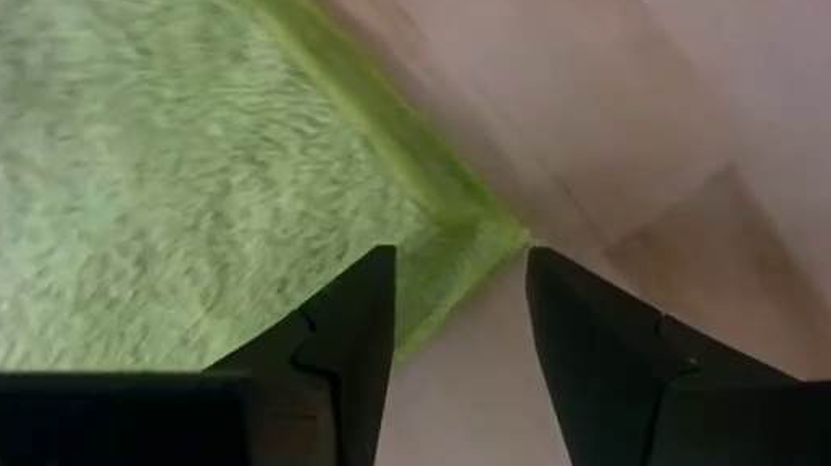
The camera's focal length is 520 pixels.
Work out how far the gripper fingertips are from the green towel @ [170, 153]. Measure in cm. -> 8.8 cm
